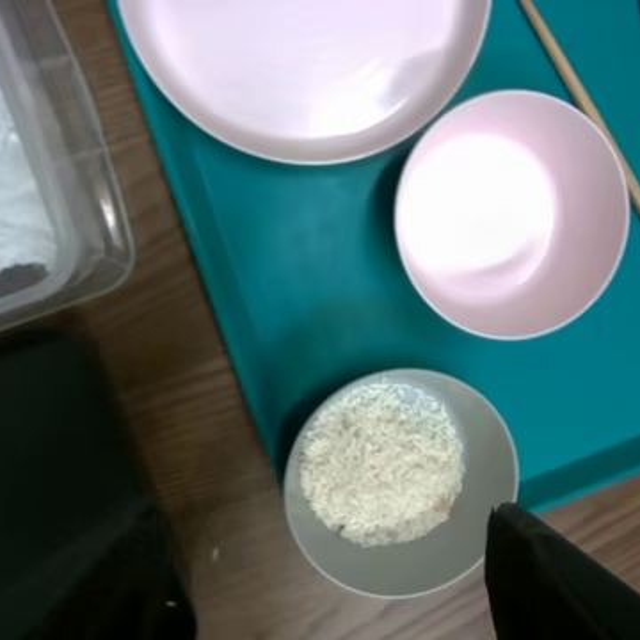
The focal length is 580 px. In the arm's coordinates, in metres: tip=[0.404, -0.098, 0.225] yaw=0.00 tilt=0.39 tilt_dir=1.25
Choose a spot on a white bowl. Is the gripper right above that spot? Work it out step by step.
White bowl: pixel (514, 203)
Going straight down, the gripper lands at: (274, 349)
Error right in the picture ≈ 0.133 m
Error up in the picture ≈ 0.082 m
Picture right, in the arm's axes = (cos(yaw), sin(yaw)) = (cos(0.00), sin(0.00)) = (1.000, 0.000)
Picture up, in the arm's axes = (-sin(yaw), cos(yaw)) = (0.000, 1.000)
Move = error right * picture right + error up * picture up = 0.133 * (1.000, 0.000) + 0.082 * (0.000, 1.000) = (0.133, 0.082) m
Target = tip + move = (0.404, -0.098) + (0.133, 0.082) = (0.537, -0.016) m
Distance to move = sqrt(0.133^2 + 0.082^2) = 0.156 m
Lined up (within 0.02 m)? 0.156 >= 0.02, so no
